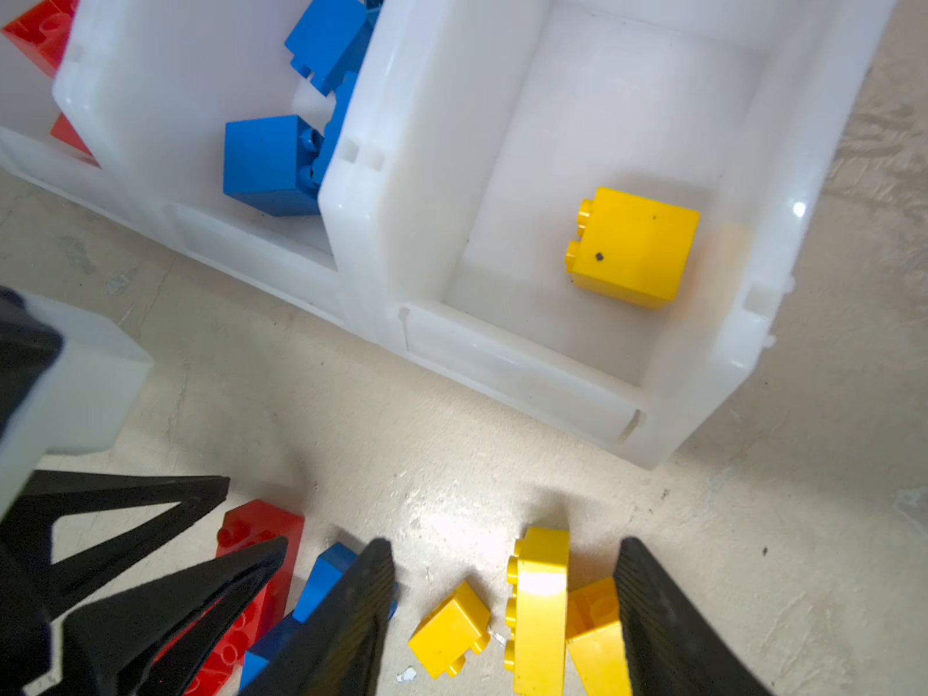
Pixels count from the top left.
Does the yellow lego near (625,262) appear to the left or to the right of the red lego near (45,25) in the frame?
right
Does shifting the yellow brick near (451,631) leftward increase its distance from the gripper?
Yes
Is the blue brick near (274,148) currently to the right of your hand?
No
